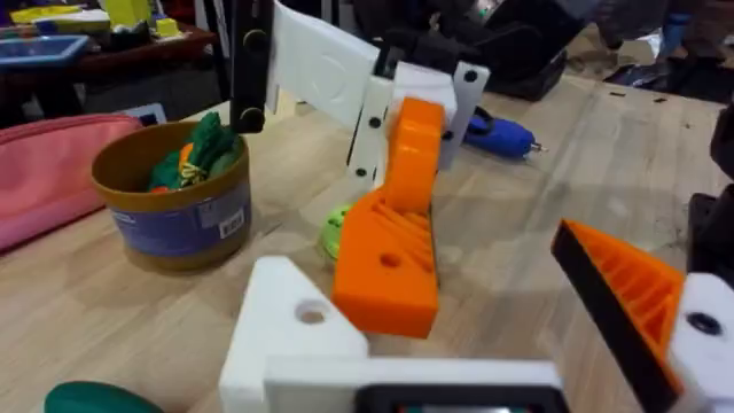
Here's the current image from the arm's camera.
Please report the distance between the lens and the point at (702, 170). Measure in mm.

570 millimeters

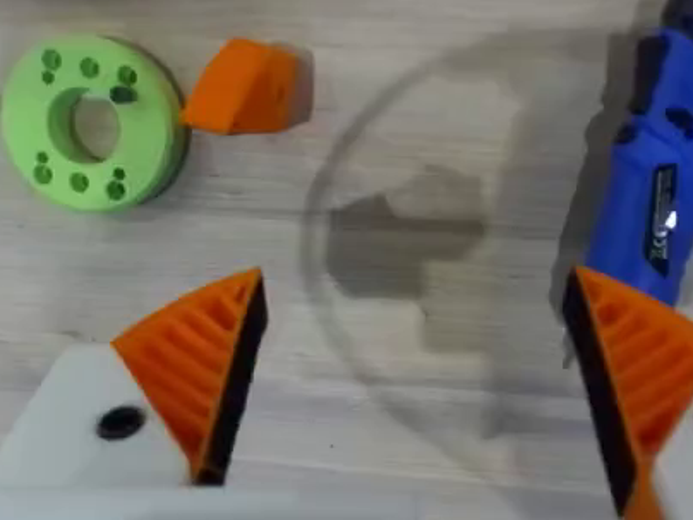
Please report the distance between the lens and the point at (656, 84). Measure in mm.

273 millimeters

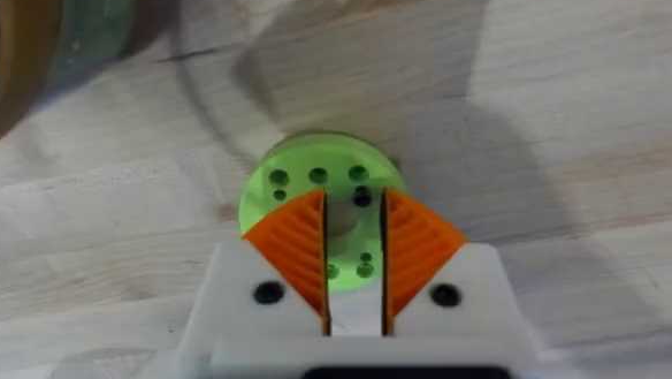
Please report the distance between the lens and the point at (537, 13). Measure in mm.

182 millimeters

